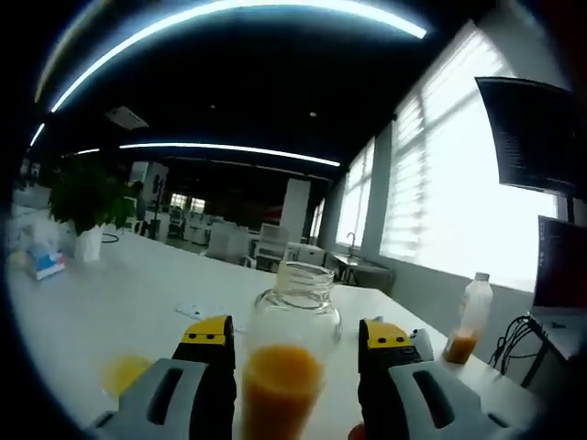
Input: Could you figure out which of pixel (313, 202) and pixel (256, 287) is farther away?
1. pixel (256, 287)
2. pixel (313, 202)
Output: 2
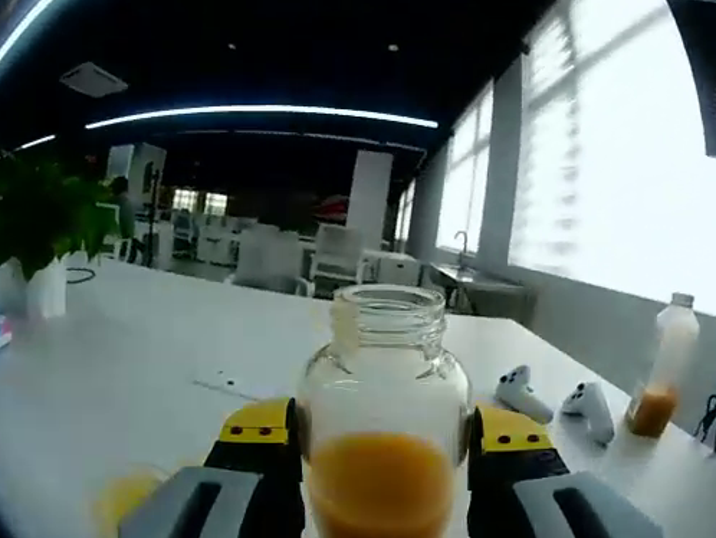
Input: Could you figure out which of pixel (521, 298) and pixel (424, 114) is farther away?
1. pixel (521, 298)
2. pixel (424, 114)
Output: 2
